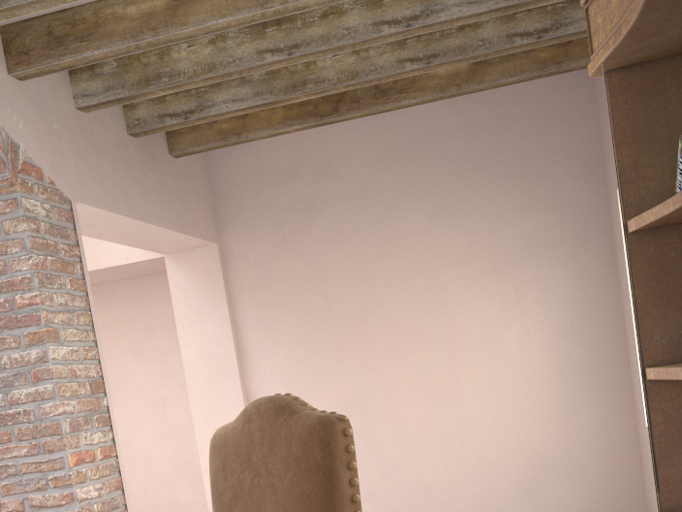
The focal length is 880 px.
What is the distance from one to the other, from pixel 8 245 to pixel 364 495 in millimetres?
2921

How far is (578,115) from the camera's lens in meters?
5.65

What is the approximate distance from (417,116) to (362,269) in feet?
3.29

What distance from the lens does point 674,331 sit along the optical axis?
169cm

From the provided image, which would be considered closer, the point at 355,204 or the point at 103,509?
the point at 103,509

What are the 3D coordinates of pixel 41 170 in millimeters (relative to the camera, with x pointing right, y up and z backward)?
(-1308, 354, -4065)

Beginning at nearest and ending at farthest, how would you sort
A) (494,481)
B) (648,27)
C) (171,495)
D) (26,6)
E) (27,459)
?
(648,27), (26,6), (27,459), (494,481), (171,495)

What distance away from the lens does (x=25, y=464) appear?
3749 mm

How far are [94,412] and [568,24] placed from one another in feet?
9.54

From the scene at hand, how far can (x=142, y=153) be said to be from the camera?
5173mm

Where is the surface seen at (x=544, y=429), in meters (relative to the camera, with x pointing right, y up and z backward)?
(1.31, -1.09, -5.50)

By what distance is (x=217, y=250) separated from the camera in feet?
19.8

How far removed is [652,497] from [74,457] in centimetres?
325

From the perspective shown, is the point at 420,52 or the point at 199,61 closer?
the point at 199,61

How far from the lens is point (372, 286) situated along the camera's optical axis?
5845mm

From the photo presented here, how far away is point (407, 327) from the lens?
5767mm

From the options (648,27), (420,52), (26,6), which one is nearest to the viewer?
(648,27)

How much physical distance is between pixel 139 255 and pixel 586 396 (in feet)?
10.4

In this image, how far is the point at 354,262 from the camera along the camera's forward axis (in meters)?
5.89

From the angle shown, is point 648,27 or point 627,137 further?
point 627,137

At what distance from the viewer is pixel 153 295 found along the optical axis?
6926mm

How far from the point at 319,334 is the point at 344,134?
1.29 meters

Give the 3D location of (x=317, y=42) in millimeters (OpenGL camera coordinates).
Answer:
(-102, 927, -4258)
